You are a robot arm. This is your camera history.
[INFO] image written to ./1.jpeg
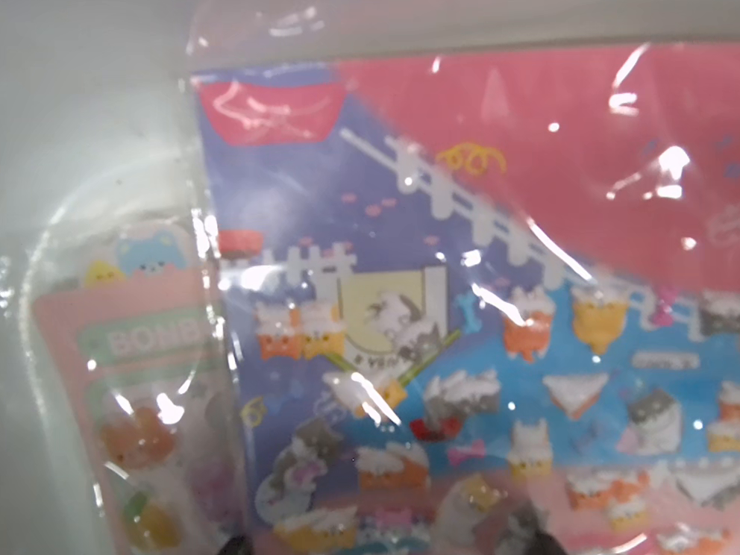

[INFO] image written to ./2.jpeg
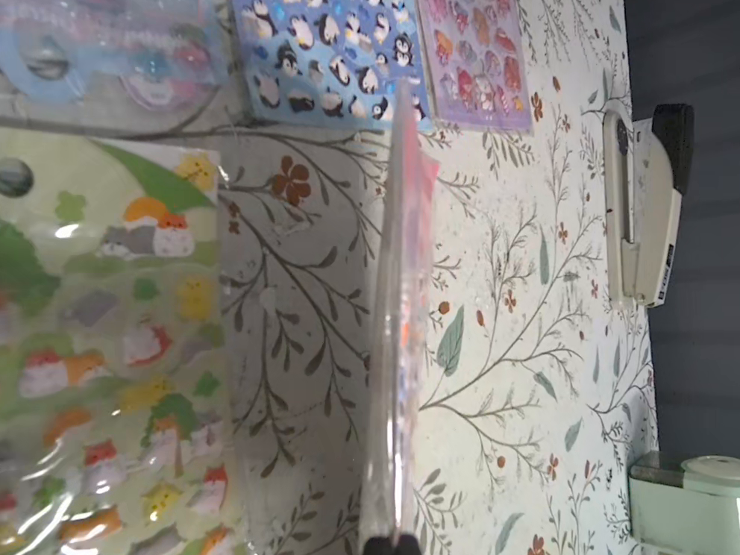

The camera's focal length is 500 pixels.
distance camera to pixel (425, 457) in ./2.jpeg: 0.209 m
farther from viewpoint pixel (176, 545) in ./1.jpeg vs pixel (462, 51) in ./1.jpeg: pixel (176, 545) in ./1.jpeg
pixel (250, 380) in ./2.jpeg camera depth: 0.152 m
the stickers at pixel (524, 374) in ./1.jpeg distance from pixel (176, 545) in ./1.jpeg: 0.073 m
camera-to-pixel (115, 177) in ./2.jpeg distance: 0.128 m
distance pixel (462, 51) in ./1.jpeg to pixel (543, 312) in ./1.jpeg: 0.043 m
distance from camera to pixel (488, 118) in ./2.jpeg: 0.261 m
